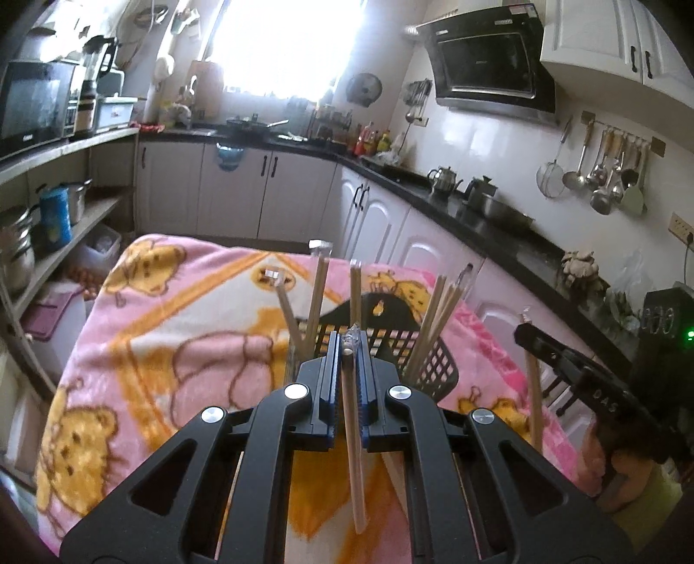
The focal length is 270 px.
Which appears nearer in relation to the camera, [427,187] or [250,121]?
[427,187]

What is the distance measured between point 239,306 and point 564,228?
118.8 centimetres

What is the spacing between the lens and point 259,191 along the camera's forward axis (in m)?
1.50

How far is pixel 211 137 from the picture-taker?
1211mm

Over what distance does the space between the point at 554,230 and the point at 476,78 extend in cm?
91.2

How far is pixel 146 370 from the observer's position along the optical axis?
257 mm

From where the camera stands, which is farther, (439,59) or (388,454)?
(439,59)

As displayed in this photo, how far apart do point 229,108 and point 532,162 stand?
1981mm

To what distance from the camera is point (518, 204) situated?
3.384ft

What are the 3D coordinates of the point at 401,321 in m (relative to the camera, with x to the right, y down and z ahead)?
(0.061, 0.050, 0.292)

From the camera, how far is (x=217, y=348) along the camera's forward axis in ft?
1.08

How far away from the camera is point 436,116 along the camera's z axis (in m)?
1.53

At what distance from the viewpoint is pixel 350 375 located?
112 mm

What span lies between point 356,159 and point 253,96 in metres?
1.03

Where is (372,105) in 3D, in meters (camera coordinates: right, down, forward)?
(0.213, -1.415, 1.879)

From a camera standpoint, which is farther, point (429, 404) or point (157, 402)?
point (157, 402)

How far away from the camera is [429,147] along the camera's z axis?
1.62m

